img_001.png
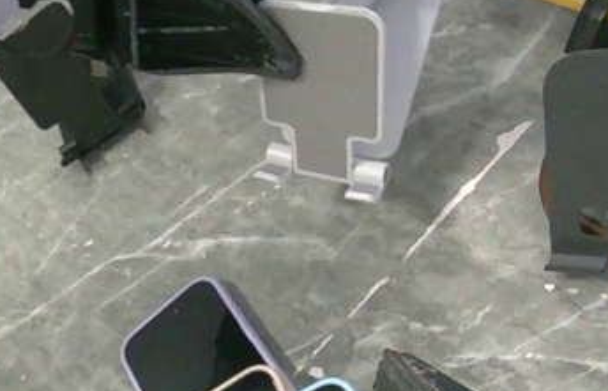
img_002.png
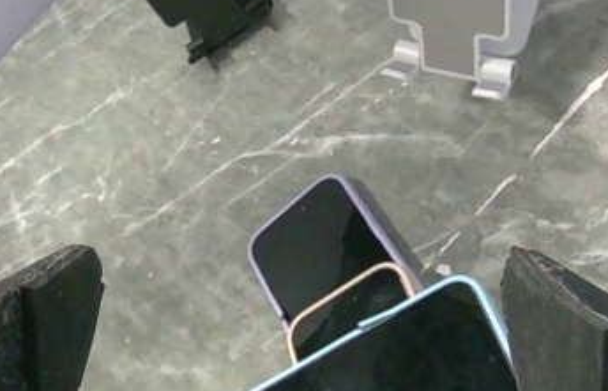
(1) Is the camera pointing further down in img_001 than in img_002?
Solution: No
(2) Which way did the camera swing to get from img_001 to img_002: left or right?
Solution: Left
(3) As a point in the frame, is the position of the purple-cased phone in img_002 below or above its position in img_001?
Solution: Above
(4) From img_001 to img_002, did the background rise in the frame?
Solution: Yes
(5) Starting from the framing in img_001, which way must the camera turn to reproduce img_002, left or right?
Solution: Left
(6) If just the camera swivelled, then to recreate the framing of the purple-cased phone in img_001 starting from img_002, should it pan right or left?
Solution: Right
